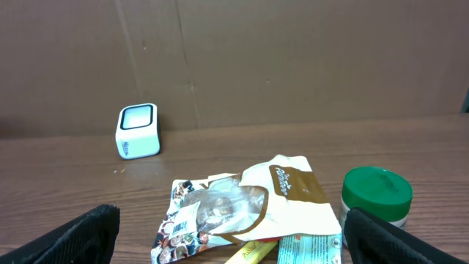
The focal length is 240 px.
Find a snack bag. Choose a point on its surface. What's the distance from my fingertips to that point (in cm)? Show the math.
Where the fingertips would meet: at (231, 218), depth ≈ 9.5 cm
Snack bag: at (264, 202), depth ≈ 27.4 cm
Forward = object depth − fingertip depth = 27.4 − 9.5 = 17.9 cm
Right of the fingertips ≈ 3.8 cm
Down from the fingertips ≈ 4.8 cm
Distance = √(forward² + right² + down²) = √(17.9² + 3.8² + 4.8²) = 18.9 cm
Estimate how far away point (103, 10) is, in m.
0.55
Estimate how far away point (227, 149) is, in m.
0.53
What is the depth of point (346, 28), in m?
0.52
